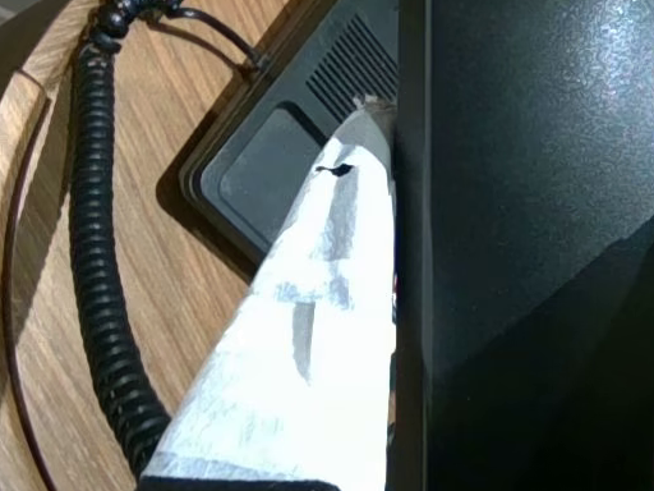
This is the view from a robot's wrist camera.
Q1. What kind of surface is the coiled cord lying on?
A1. a wood-grain surface

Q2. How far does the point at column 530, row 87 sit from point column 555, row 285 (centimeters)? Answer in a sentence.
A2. Measured point to point, point column 555, row 285 and the point at column 530, row 87 are 2.4 cm apart.

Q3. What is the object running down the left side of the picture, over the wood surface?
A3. a black coiled cord

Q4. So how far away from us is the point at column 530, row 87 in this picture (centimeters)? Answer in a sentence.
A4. In this image, the depth of the point at column 530, row 87 is roughly 10.0 cm.

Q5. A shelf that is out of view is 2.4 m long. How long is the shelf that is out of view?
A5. The shelf is 2.4 m long.

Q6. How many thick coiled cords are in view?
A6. There is one thick coiled cord.

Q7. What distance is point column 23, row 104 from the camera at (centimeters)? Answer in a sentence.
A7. The distance between the lens and point column 23, row 104 is 35.1 cm.

